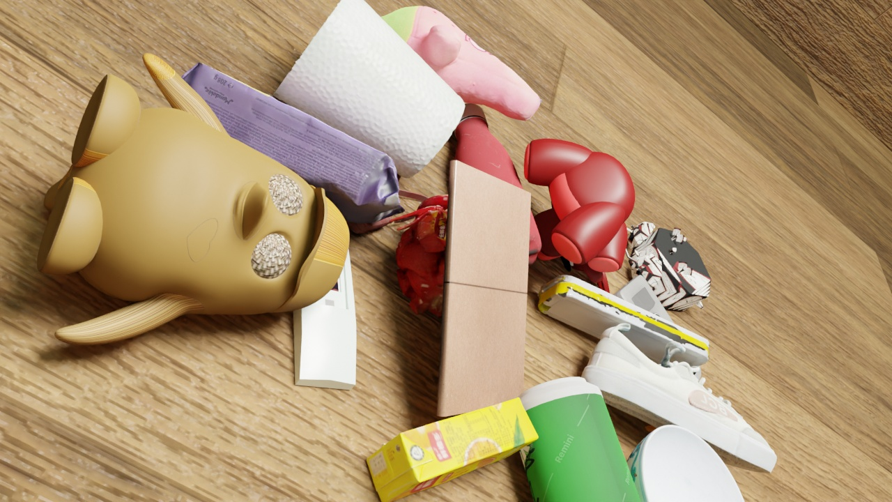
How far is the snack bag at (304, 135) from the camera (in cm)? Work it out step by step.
Opposite edges: (197, 63), (400, 213)
Real span ~ 21.7 cm
Span in the image = sqrt((400 - 197)**2 + (213 - 63)**2) = 252 px
Focal length ~ 640 px
Distance from the camera = focal length * real span / span in the image = 640 * 21.7 / 252 = 55.1 cm
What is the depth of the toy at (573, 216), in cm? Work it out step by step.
Opposite edges: (600, 152), (601, 289)
Real span ~ 16.1 cm
Span in the image = sqrt((601 - 600)**2 + (289 - 152)**2) = 137 px
Distance from the camera = focal length * real span / span in the image = 640 * 16.1 / 137 = 75.2 cm
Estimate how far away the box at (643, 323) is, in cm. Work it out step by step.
Opposite edges: (542, 286), (708, 353)
Real span ~ 20.4 cm
Span in the image = sqrt((708 - 542)**2 + (353 - 286)**2) = 179 px
Distance from the camera = focal length * real span / span in the image = 640 * 20.4 / 179 = 72.9 cm
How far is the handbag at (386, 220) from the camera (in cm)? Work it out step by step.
Opposite edges: (354, 233), (417, 193)
Real span ~ 7.8 cm
Span in the image = sqrt((417 - 354)**2 + (233 - 193)**2) = 75 px
Distance from the camera = focal length * real span / span in the image = 640 * 7.8 / 75 = 66.6 cm
